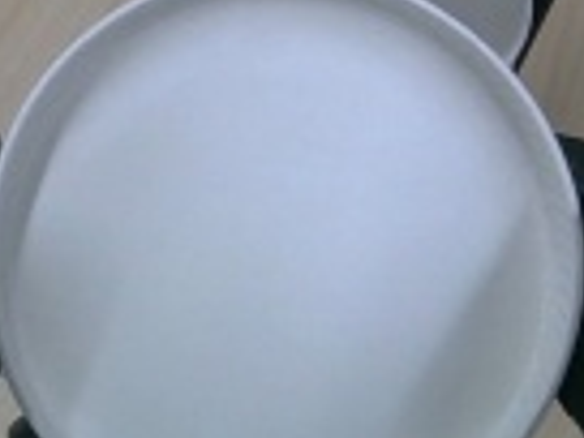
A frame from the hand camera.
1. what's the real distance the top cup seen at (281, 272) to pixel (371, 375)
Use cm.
Roughly 1.2 cm.
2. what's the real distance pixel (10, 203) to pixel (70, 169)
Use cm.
Roughly 0.7 cm.
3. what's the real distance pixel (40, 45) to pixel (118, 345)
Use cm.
Roughly 29.4 cm.
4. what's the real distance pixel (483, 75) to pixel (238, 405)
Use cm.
Roughly 3.8 cm.
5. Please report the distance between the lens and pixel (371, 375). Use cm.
Roughly 8.8 cm.
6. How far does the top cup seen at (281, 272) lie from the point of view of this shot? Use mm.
Roughly 88 mm.
